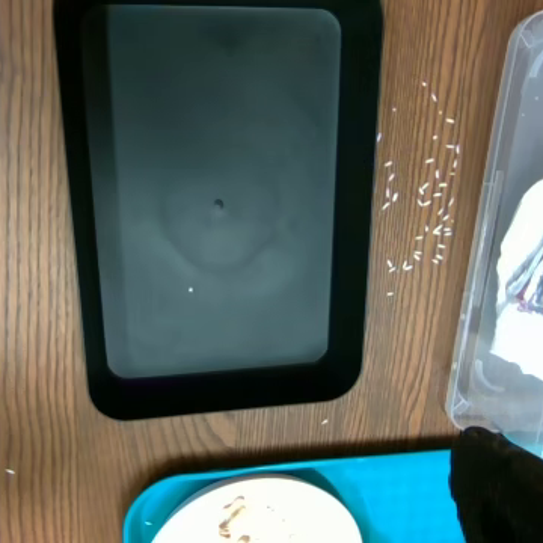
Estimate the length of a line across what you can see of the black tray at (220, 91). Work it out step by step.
Physical span ~ 20.6 cm
Opposite edges: (73, 209), (370, 209)
Apparent span = 370 - 73 = 297 px
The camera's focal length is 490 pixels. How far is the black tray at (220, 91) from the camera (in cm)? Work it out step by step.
Distance = focal length * physical span / apparent span = 490 * 20.6 / 297 = 34.0 cm
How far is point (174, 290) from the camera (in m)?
0.345
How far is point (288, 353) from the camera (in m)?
0.373
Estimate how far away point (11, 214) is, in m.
0.316
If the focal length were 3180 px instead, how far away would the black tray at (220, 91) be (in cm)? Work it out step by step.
Distance = focal length * physical span / apparent span = 3180 * 20.6 / 297 = 220.6 cm
